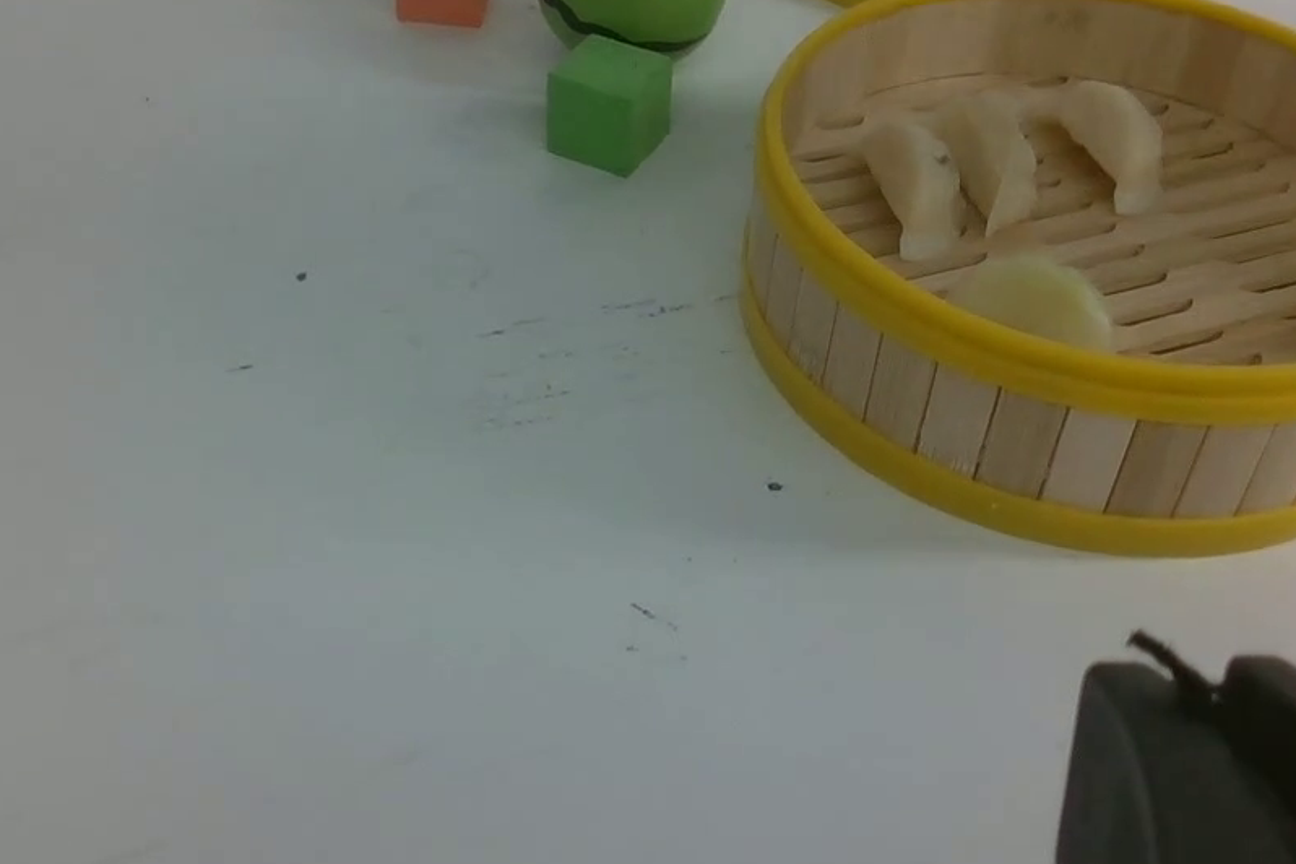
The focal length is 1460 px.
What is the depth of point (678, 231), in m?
0.520
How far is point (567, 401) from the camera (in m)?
0.452
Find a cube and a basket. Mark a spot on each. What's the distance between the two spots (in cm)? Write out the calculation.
Cube: at (609, 83), depth ~ 52.8 cm
Basket: at (1188, 444), depth ~ 38.3 cm
Offset in the image plane ~ 19.7 cm
Depth offset = 52.8 - 38.3 = 14.5 cm
Distance = sqrt(offset in the image plane**2 + depth offset**2) = sqrt(19.7**2 + 14.5**2) = 24.5 cm
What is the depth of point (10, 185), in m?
0.523
